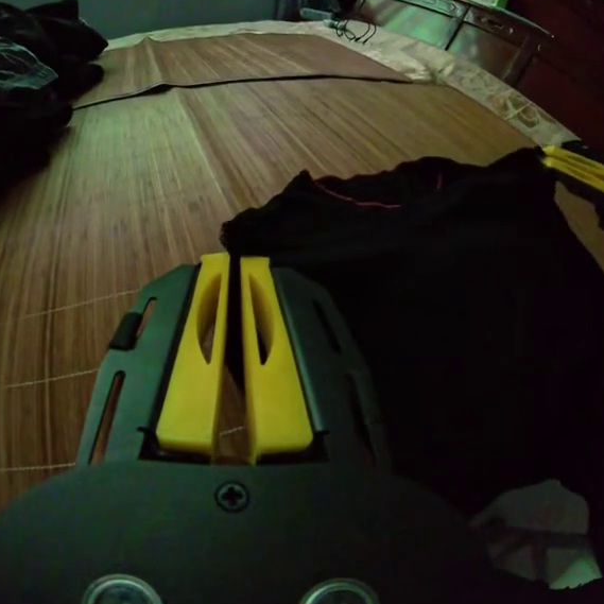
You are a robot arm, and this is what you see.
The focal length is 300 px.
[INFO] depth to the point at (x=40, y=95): 262 mm
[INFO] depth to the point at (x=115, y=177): 284 mm
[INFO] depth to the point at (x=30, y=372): 157 mm
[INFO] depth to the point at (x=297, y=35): 878 mm
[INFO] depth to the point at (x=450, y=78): 767 mm
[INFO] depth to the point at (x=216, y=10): 1199 mm
